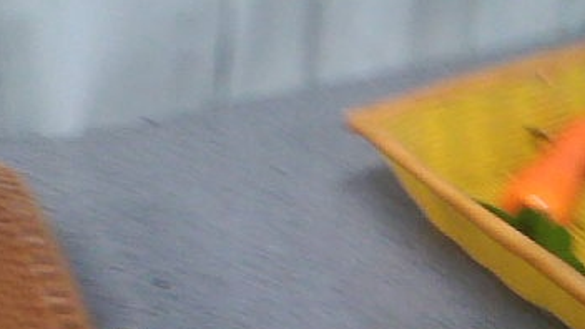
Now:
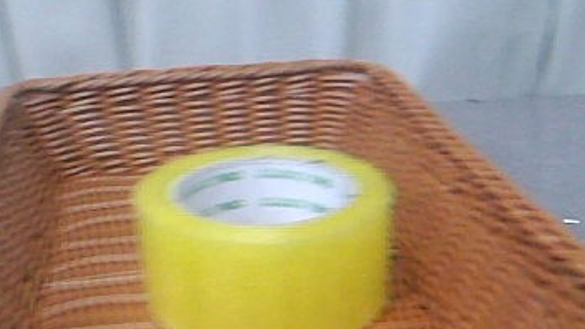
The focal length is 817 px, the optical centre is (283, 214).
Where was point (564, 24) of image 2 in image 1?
[233, 29]
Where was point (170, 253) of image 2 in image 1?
out of view
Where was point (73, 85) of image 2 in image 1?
out of view
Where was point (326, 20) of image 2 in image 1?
out of view
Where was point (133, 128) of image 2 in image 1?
out of view
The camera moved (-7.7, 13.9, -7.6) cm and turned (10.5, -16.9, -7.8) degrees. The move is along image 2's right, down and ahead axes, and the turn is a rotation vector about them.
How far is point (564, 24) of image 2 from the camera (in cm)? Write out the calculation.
Same point in image 1: (233, 29)
Lens distortion: small
With the camera's turn undone = (233, 29) rotated by (-10.5, 16.9, 7.8) degrees = (492, 191)
Disparity in y = 191 − 24 = 167 px
Pixels from centre = 191 − 214 = -23 px
Depth = (focal length × move down − pixels from centre × move ahead) ÷ disparity = (817 × 13.9 − (-23) × (-7.6)) ÷ 167 = (11356.3 − 174.8) ÷ 167 = 11181.5 ÷ 167 = 67.0 cm
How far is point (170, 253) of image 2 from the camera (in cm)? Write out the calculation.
Same point in image 1: out of view, so can't triangulate
Estimated depth ≈ 32.9 cm
